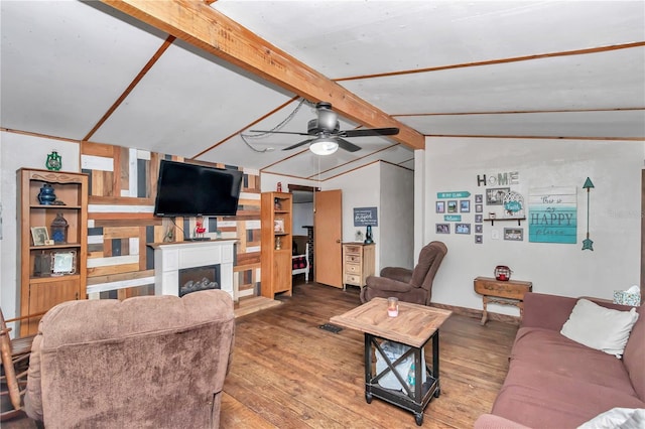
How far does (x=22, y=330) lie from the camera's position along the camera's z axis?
2.84 metres

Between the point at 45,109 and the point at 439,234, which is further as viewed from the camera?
the point at 439,234

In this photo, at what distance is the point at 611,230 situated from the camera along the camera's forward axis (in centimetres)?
346

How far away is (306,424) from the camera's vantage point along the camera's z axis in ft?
6.75

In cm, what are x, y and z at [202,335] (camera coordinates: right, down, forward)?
(-60, 60, 149)

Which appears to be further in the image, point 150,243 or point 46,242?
point 150,243

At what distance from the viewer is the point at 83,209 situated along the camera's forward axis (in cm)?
309

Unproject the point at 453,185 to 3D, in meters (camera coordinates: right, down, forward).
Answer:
(1.94, -0.43, 4.47)

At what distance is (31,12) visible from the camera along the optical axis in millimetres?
1698

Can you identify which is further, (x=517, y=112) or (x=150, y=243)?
(x=150, y=243)

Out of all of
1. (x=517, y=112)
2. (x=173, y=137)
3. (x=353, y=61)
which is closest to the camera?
(x=353, y=61)

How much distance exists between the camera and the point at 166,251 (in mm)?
3902

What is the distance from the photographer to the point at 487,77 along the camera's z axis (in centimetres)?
225

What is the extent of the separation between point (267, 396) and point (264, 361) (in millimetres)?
592

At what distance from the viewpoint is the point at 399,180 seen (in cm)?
657

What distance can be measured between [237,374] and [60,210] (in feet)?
8.42

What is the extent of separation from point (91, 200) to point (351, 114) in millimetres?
3132

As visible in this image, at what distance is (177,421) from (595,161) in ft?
15.5

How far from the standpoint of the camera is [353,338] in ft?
11.4

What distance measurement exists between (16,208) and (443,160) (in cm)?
516

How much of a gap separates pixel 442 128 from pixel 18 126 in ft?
15.5

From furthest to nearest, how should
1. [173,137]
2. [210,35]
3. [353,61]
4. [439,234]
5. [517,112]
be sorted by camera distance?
[439,234], [173,137], [517,112], [353,61], [210,35]

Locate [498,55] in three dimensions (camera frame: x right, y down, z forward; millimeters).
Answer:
(1138, -1027, 1944)
